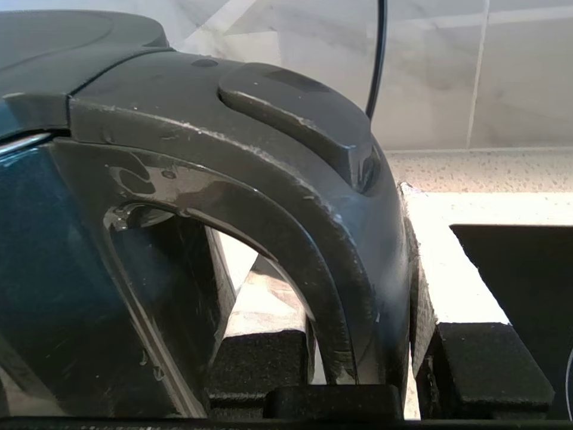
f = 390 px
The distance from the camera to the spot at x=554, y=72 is 0.313 metres.
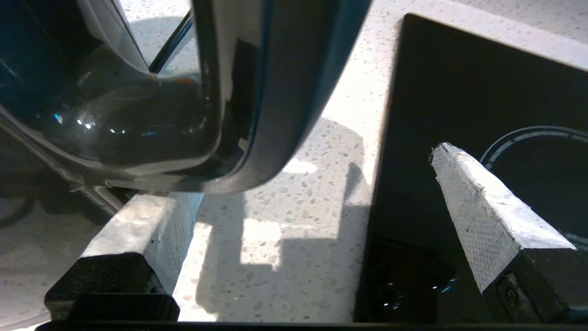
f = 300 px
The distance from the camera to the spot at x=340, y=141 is 0.193 metres.
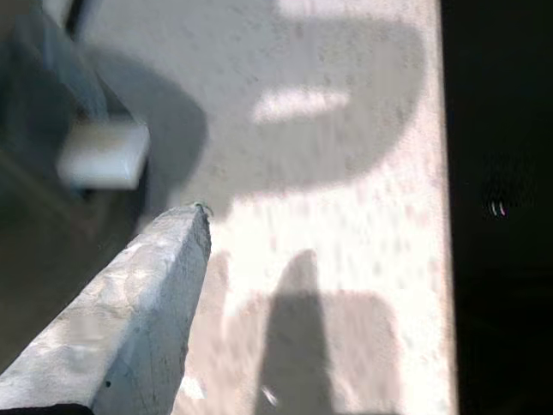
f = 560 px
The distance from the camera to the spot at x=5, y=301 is 0.165 metres.
